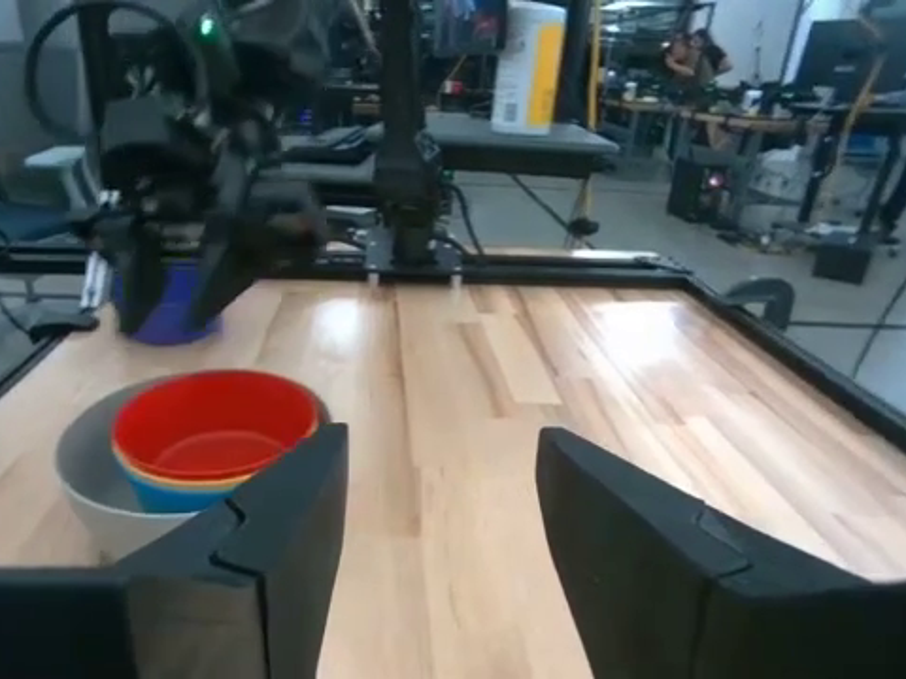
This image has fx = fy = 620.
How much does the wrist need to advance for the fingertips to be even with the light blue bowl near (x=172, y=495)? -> The light blue bowl near (x=172, y=495) is 16.9 centimeters ahead.
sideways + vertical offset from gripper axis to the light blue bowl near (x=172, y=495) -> 12.5 centimeters to the left and 12.6 centimeters down.
